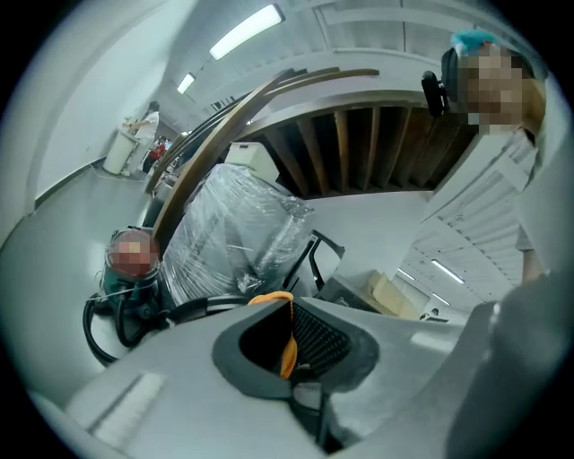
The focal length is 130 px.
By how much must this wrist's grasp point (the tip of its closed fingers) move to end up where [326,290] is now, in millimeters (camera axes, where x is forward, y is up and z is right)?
(416, -195, 150)

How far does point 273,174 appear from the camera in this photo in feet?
3.049

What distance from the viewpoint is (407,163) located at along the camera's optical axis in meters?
1.066

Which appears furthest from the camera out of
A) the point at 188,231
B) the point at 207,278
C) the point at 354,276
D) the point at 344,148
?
the point at 354,276

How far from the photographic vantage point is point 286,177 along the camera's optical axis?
5.308ft

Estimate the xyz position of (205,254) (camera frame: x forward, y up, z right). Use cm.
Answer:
(55.3, -10.3, -37.2)

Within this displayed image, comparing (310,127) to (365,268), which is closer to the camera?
(310,127)

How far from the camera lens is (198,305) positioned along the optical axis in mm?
287

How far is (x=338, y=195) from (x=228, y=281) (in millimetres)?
1710

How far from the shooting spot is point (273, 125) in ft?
2.849

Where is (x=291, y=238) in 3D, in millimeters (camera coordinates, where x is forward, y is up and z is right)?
(636, -35, 14)

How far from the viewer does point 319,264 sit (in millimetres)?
1229

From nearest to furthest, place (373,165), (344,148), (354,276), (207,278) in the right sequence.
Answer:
(207,278), (344,148), (373,165), (354,276)

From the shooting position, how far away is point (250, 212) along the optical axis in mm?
560

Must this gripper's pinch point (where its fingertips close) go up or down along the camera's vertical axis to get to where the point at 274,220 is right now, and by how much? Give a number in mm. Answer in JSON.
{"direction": "up", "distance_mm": 102}

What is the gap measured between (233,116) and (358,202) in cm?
168.0

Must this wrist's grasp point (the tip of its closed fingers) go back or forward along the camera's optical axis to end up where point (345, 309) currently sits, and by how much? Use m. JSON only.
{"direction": "back", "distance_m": 0.033}

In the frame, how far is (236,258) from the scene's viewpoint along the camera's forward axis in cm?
53.7

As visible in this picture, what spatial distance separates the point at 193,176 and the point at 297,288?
52.51 inches

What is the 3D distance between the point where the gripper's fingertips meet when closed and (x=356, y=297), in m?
0.488

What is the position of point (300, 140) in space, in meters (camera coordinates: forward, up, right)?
(1.009, 0.770, 0.108)

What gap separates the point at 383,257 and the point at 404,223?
52.1 centimetres

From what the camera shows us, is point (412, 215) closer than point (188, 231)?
No

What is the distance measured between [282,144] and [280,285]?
118.9 cm

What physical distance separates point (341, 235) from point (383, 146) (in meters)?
1.098

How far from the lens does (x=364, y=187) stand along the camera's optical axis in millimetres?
1542

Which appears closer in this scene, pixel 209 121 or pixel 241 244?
pixel 241 244
